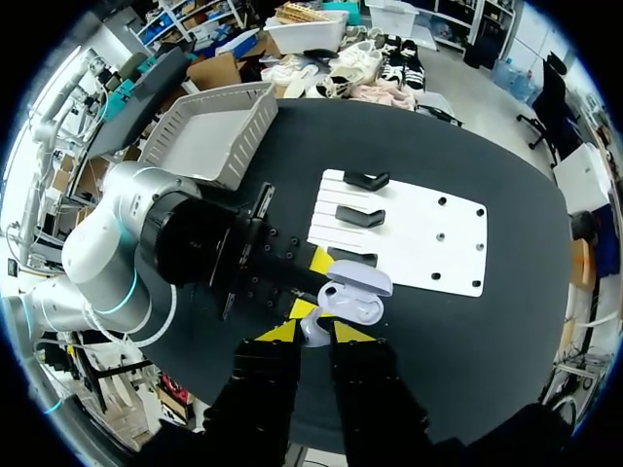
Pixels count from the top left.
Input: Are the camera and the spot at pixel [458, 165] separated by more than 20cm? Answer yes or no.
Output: yes
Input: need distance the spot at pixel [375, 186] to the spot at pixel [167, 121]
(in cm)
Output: 57.2cm
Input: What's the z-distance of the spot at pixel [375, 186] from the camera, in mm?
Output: 290mm
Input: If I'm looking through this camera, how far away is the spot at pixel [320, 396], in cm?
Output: 26.8cm
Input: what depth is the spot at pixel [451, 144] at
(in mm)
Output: 307mm
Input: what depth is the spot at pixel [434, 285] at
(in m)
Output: 0.267m
